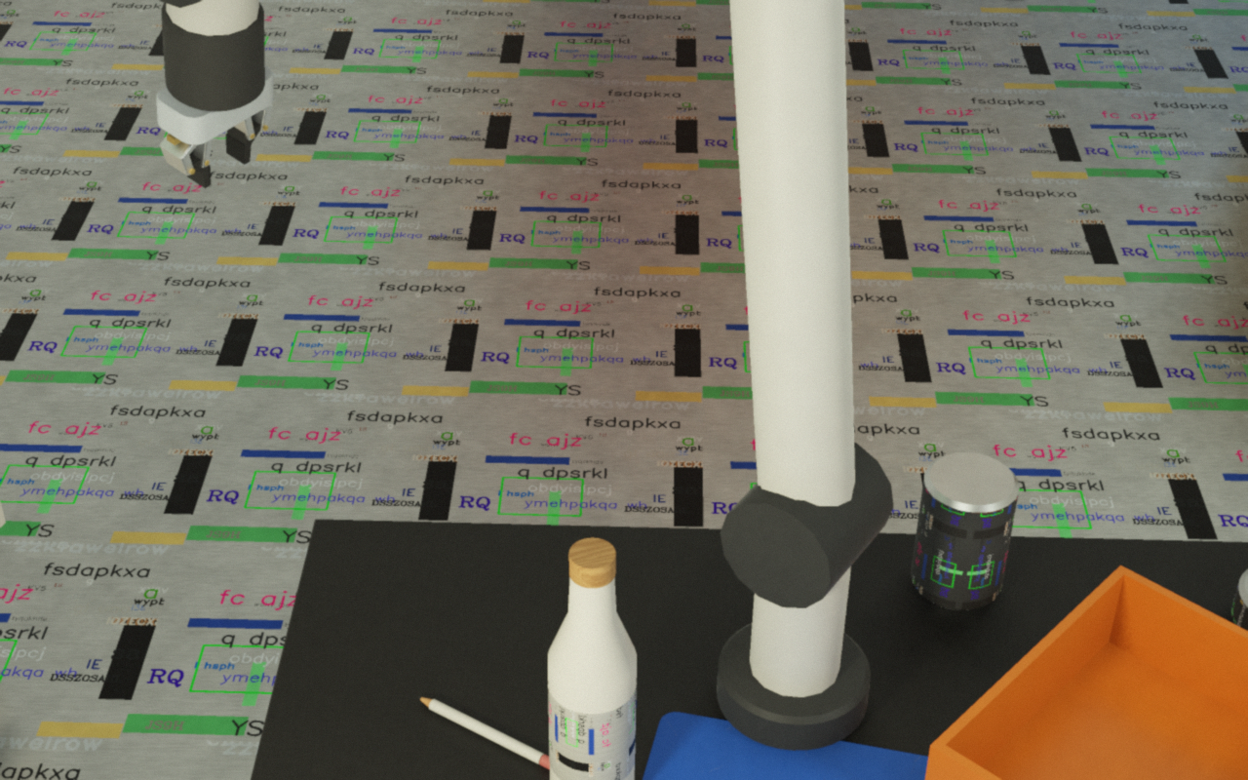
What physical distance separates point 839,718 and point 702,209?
1.905 m

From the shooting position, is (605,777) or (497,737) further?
(497,737)

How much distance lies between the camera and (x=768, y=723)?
1.337 meters

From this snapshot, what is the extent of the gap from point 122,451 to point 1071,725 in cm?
162.2

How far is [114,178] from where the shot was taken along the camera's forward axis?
3225 mm

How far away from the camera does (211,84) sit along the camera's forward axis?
136.4 centimetres

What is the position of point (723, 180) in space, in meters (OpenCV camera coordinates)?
(0.176, -0.369, 3.243)

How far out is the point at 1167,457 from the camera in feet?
8.590

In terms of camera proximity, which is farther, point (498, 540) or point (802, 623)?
point (498, 540)

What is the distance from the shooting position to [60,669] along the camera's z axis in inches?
88.76

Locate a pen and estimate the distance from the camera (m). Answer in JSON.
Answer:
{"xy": [487, 731], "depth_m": 1.357}

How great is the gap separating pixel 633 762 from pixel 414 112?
2.323 m

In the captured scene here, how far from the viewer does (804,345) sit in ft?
3.859

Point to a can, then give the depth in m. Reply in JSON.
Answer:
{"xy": [963, 530], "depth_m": 1.426}

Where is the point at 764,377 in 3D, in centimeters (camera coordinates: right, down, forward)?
(9.2, -0.8, 120.4)

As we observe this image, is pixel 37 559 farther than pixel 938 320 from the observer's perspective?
No

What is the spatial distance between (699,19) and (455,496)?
1.590m

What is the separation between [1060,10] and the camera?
383.5 centimetres

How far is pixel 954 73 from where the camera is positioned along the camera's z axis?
359.3 cm
